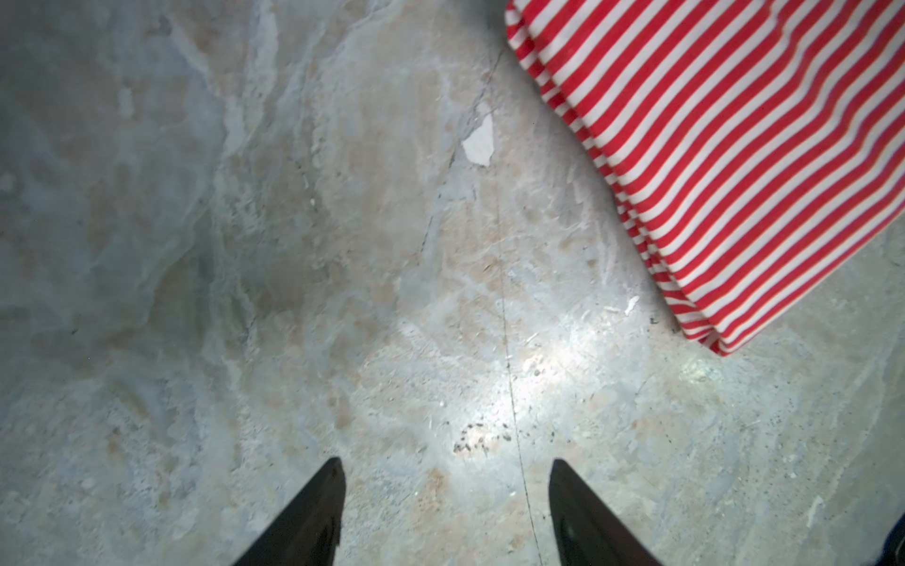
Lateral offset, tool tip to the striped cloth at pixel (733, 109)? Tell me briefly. Estimate: 5.0 inches to the right.
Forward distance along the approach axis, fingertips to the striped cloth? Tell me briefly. About 3.7 inches.
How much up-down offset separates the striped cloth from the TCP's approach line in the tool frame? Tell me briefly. 3.6 inches up relative to the gripper axis.
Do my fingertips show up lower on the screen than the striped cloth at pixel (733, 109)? Yes.
